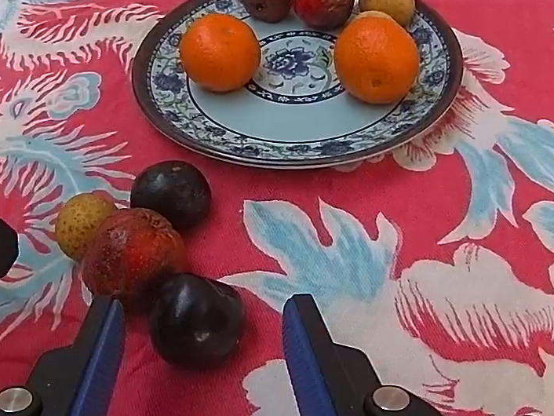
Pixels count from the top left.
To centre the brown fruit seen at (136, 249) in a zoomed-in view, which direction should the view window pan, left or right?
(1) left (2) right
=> (1)
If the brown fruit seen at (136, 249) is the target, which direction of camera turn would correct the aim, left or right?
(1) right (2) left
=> (2)
